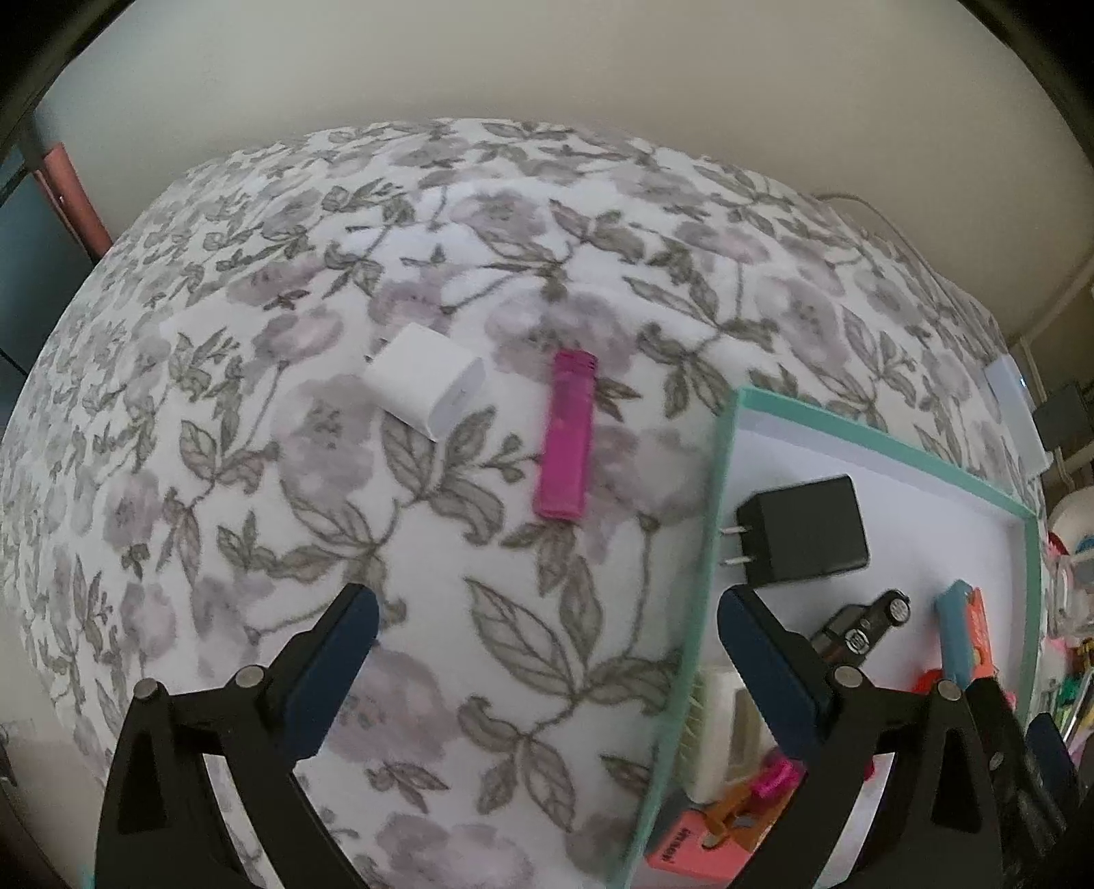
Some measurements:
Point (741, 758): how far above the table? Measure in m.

It's 0.028m up.

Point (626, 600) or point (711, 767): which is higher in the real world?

Point (711, 767) is higher.

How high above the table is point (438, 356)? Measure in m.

Its height is 0.025m.

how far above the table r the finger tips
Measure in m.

The tips are 0.037m up.

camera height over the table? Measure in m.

It's 0.171m up.

